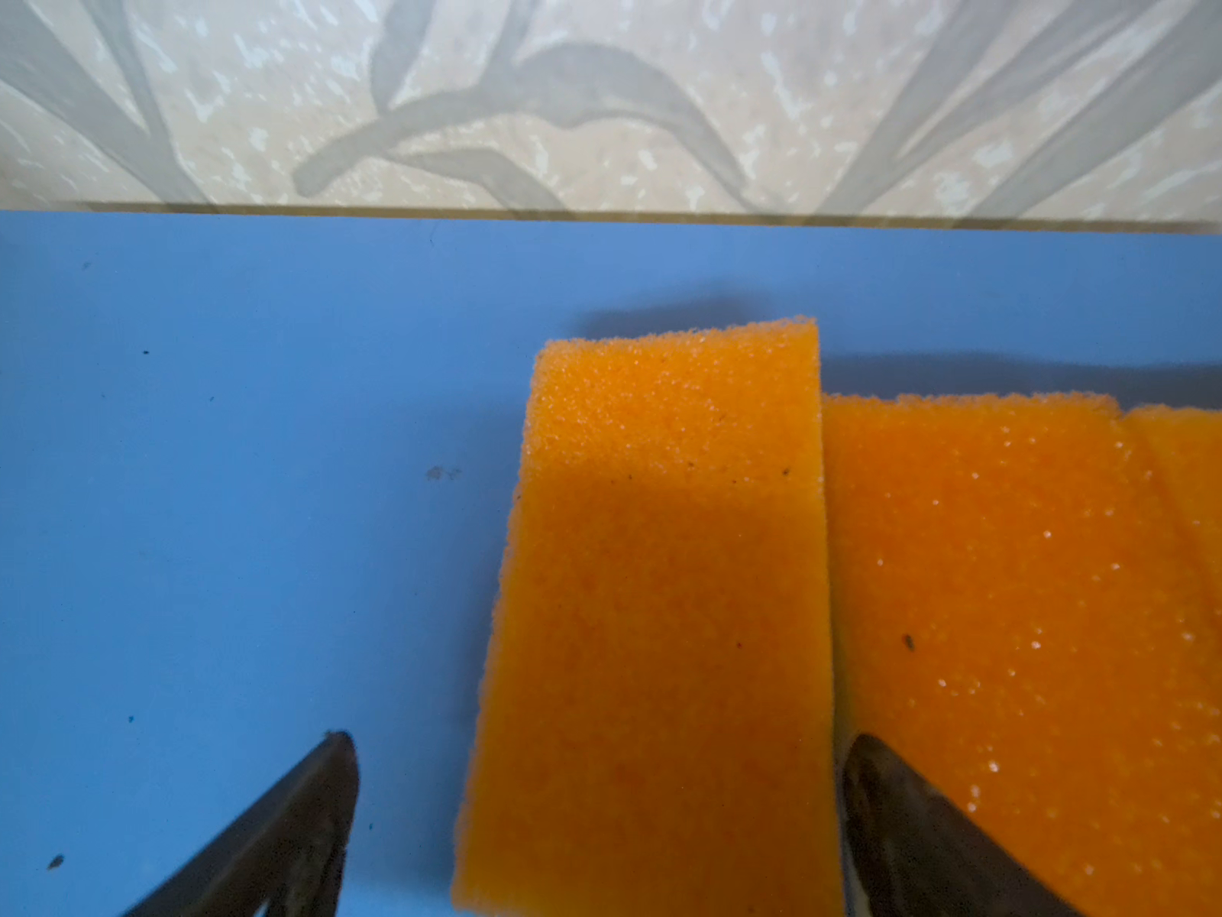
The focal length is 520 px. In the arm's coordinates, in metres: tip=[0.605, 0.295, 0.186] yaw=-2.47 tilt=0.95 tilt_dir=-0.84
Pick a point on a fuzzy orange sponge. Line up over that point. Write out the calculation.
Fuzzy orange sponge: at (651, 797)
Going straight down, the gripper lands at: (599, 756)
Offset right in the image ≈ 0.009 m
Offset up in the image ≈ -0.006 m
Image right, in the arm's axes = (cos(yaw), sin(yaw)) = (cos(-2.47), sin(-2.47)) = (-0.783, -0.622)
Image up, in the arm's axes = (-sin(yaw), cos(yaw)) = (0.622, -0.783)
Move = offset right × image right + offset up × image up = 0.009 × (-0.783, -0.622) + (-0.006) × (0.622, -0.783) = (-0.011, -0.001) m
Goal = tip + move = (0.605, 0.295) + (-0.011, -0.001) = (0.594, 0.294) m
Distance to move = √((-0.011)² + (-0.001)²) = 0.011 m
Lined up before moving (within 0.02 m)? 0.011 < 0.02, so yes
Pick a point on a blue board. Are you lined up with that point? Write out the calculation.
Blue board: at (203, 415)
Going straight down, the gripper lands at: (599, 756)
Offset right in the image ≈ -0.126 m
Offset up in the image ≈ 0.087 m
Image right, in the arm's axes = (cos(yaw), sin(yaw)) = (cos(-2.47), sin(-2.47)) = (-0.783, -0.622)
Image up, in the arm's axes = (-sin(yaw), cos(yaw)) = (0.622, -0.783)
Move = offset right × image right + offset up × image up = -0.126 × (-0.783, -0.622) + 0.087 × (0.622, -0.783) = (0.153, 0.010) m
Goal = tip + move = (0.605, 0.295) + (0.153, 0.010) = (0.758, 0.305) m
Distance to move = √(0.153² + 0.010²) = 0.153 m
Lined up (within 0.02 m)? 0.153 ≥ 0.02, so no
